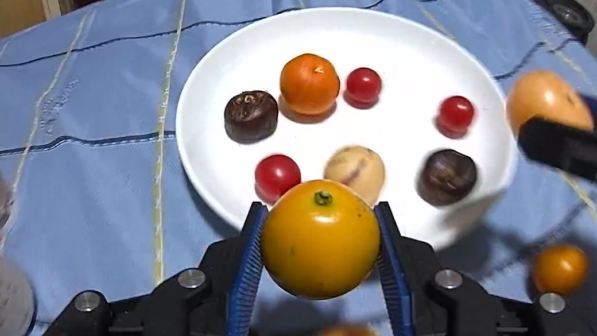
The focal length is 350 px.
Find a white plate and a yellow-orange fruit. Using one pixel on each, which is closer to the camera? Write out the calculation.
White plate: pixel (209, 115), depth ≈ 26.5 cm
Yellow-orange fruit: pixel (321, 246), depth ≈ 9.0 cm
Compare the depths: 9.0 < 26.5
Closer: yellow-orange fruit
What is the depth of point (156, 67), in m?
0.335
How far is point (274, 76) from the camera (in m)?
0.310
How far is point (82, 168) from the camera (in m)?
0.246
